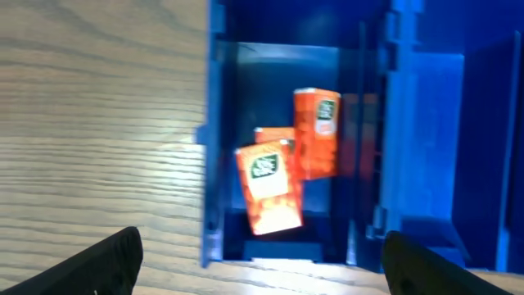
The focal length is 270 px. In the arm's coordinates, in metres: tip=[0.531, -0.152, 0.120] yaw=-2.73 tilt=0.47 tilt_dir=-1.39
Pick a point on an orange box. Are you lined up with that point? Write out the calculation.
Orange box: at (268, 179)
Spot straight below the gripper: (250, 199)
Error right in the image: about 0.011 m
Error up in the image: about 0.014 m
Image right, in the arm's axes = (cos(yaw), sin(yaw)) = (cos(-2.73), sin(-2.73)) = (-0.916, -0.400)
Image up, in the arm's axes = (-sin(yaw), cos(yaw)) = (0.400, -0.916)
Move = error right * image right + error up * image up = 0.011 * (-0.916, -0.400) + 0.014 * (0.400, -0.916) = (-0.004, -0.017) m
New position = tip + move = (0.531, -0.152) + (-0.004, -0.017) = (0.527, -0.169) m
Length of the move = sqrt((-0.004)^2 + (-0.017)^2) = 0.017 m
Lined up (within 0.02 m)? 0.017 < 0.02, so yes
